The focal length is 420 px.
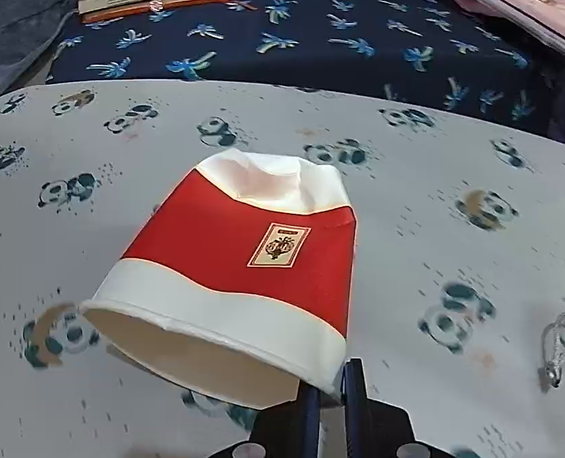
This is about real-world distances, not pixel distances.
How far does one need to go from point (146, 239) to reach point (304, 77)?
13.03 inches

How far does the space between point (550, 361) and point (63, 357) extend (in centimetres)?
20.1

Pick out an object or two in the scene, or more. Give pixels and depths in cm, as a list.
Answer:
- navy cloth (302, 33): 45.0 cm
- red paper cup (238, 274): 11.7 cm

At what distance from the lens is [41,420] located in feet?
0.408

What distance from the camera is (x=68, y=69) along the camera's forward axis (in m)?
0.373

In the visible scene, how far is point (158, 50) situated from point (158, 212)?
1.098 feet

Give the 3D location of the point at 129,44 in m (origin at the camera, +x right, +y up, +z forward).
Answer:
(-0.174, 0.206, 0.414)

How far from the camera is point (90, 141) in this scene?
24.4 cm

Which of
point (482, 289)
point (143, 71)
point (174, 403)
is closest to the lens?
point (174, 403)

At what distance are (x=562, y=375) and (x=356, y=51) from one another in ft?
1.270

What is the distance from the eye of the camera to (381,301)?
16.7cm

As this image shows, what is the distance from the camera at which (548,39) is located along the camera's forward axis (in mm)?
462

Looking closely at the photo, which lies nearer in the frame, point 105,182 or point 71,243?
point 71,243

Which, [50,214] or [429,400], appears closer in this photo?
[429,400]

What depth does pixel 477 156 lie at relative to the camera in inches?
9.56

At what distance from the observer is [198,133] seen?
24.8cm

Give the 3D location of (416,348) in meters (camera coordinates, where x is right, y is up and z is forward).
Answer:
(0.052, -0.046, 0.152)

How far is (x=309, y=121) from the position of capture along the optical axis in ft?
0.847
